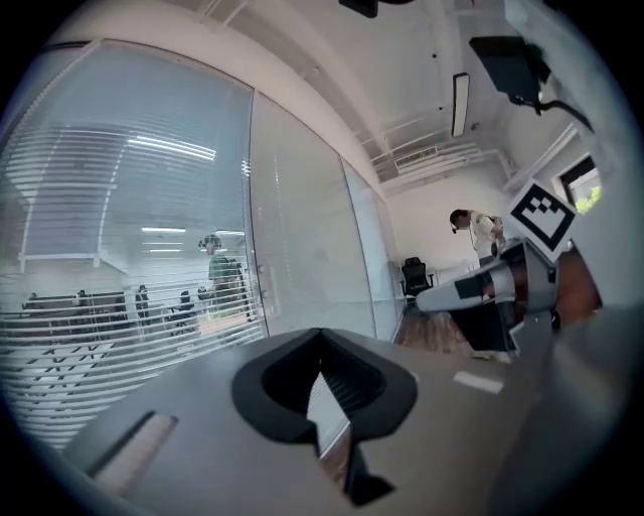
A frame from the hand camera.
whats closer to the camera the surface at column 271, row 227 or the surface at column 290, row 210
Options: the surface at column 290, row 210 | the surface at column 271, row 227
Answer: the surface at column 271, row 227
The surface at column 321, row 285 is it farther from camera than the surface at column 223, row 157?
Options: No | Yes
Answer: Yes
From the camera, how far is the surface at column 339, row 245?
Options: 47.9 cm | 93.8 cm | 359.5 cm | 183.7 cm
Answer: 93.8 cm
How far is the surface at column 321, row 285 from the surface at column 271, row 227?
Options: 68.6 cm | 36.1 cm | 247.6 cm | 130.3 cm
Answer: 36.1 cm
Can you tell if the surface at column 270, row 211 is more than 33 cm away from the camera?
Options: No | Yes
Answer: Yes
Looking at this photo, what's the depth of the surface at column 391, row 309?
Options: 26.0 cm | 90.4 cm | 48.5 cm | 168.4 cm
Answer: 168.4 cm
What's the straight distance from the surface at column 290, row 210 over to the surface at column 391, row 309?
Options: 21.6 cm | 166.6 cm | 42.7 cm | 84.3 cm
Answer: 166.6 cm
